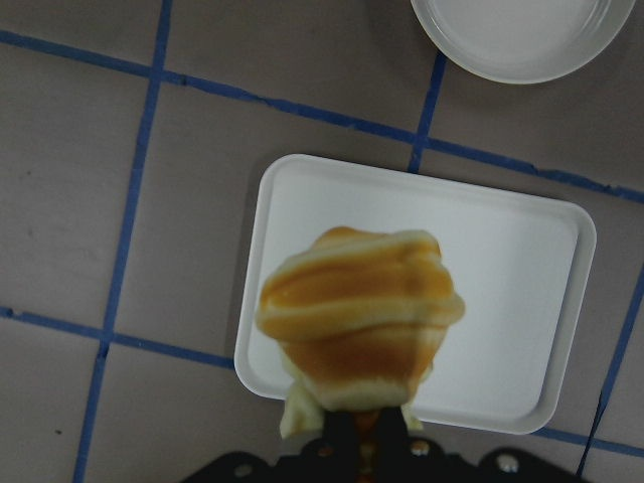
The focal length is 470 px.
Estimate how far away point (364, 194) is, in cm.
41.7
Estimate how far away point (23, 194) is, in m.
0.411
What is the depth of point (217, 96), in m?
0.405
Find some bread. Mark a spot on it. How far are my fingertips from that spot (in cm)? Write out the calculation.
Where the fingertips would meet: pixel (358, 410), depth ≈ 16.0 cm
Bread: pixel (358, 309), depth ≈ 12.7 cm
Ahead = object depth - fingertip depth = 12.7 - 16.0 = -3.3 cm
Right of the fingertips ≈ -0.2 cm
Down from the fingertips ≈ -3.9 cm
Distance = √(ahead² + right² + down²) = √((-3.3)² + (-0.2)² + (-3.9)²) = 5.1 cm
